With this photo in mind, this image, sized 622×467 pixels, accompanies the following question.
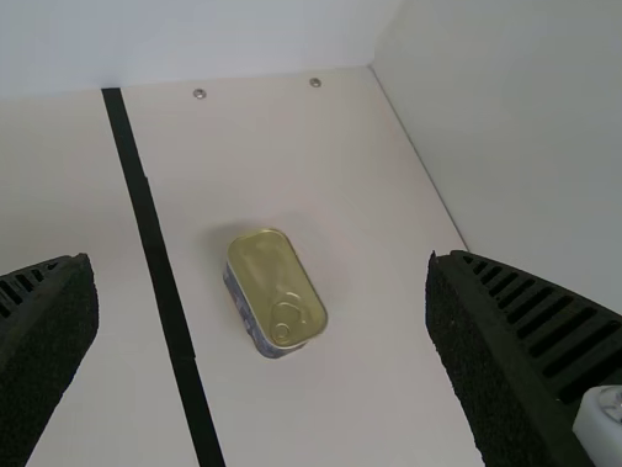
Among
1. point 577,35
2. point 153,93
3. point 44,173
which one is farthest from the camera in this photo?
point 153,93

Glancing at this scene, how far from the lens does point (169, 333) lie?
1.293 feet

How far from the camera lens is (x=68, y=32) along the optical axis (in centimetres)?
42.1

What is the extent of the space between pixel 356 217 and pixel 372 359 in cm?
14.6

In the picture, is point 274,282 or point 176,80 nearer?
point 274,282

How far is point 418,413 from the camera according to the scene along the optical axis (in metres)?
0.42

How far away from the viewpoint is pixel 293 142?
0.53 m

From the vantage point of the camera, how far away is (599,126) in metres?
0.37

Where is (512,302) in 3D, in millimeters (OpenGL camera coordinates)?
(38, -13, -92)

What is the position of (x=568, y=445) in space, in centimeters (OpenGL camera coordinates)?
(3.3, -2.7, -6.2)

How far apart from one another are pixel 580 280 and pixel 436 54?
266mm

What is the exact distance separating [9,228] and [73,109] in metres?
0.14

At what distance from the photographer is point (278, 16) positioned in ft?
1.63

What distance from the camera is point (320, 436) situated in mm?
388

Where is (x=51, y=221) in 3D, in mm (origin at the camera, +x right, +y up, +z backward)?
(-225, 11, -411)

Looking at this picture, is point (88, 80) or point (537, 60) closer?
point (537, 60)

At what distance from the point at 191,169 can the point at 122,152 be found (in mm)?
67

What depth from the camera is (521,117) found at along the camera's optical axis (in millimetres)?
435

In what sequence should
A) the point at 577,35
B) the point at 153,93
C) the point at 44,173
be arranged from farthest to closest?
the point at 153,93 → the point at 44,173 → the point at 577,35

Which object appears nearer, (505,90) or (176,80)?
(505,90)

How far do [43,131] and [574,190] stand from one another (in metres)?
0.48

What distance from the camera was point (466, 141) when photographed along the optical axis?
0.50 metres

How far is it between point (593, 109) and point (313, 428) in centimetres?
33.2
